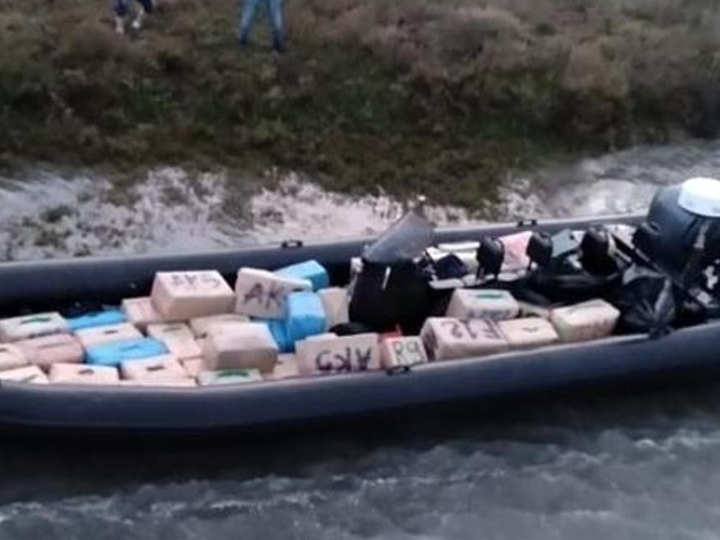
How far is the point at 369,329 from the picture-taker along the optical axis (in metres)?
9.14

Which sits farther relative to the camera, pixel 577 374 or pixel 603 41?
pixel 603 41

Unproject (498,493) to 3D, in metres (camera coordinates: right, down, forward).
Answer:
(0.79, 1.27, 8.76)

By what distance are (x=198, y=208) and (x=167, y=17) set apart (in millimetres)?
2767

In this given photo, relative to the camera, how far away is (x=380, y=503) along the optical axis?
8.56m

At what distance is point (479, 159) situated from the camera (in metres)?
13.0

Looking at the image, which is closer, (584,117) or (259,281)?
(259,281)

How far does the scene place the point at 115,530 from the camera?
8.10 meters

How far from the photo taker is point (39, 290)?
29.9ft

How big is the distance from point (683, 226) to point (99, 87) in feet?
17.1

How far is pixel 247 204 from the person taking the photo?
1195cm

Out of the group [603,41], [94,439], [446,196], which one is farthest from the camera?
[603,41]

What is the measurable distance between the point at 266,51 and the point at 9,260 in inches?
147

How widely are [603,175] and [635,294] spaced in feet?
12.8

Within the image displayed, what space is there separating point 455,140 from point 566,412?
415 cm

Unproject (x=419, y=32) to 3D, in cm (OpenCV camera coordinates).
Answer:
(55, -219, 1426)

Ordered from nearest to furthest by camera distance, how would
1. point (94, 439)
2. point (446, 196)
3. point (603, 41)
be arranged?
1. point (94, 439)
2. point (446, 196)
3. point (603, 41)

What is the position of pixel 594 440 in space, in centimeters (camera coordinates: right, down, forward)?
(142, 103, 936)

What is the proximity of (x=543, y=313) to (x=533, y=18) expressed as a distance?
6241mm

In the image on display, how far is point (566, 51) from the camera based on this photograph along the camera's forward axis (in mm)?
14332

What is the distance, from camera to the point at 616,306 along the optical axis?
379 inches

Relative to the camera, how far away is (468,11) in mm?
14697
